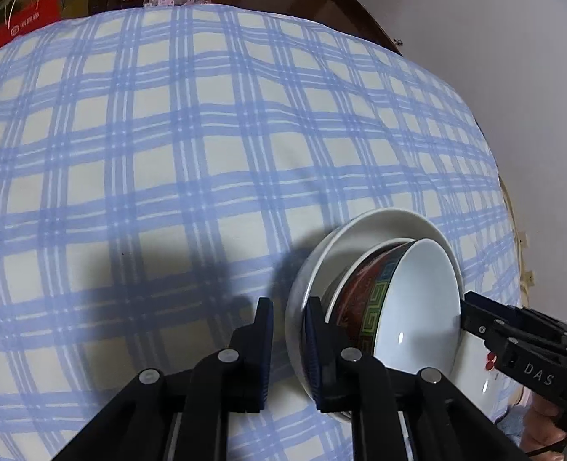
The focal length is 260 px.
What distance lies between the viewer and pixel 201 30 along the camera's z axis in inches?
7.01

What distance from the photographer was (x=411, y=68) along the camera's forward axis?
0.329 meters

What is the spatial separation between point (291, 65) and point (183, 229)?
182mm

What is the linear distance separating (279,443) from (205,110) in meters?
0.241

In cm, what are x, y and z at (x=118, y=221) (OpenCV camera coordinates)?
(-10.0, -0.6, 13.5)

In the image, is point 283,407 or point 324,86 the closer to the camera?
point 283,407

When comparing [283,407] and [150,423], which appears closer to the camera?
[150,423]

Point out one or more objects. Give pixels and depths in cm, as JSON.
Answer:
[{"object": "wide white bowl", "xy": [382, 226], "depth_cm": 14.7}, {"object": "blue-checked tablecloth", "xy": [176, 167], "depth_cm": 15.5}, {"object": "patterned bowl", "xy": [372, 298], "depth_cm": 10.6}]

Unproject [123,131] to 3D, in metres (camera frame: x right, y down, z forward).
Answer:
(-0.112, -0.070, 0.147)

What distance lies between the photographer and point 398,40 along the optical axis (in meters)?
1.172

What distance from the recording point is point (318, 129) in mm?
203

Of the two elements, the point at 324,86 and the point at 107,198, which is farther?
the point at 324,86

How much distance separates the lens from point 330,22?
120.9cm

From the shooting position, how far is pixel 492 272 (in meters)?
0.294

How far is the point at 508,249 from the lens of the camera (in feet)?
1.155

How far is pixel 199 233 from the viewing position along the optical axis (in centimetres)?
15.1

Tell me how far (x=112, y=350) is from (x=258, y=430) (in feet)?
0.342

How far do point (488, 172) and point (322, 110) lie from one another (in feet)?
1.247
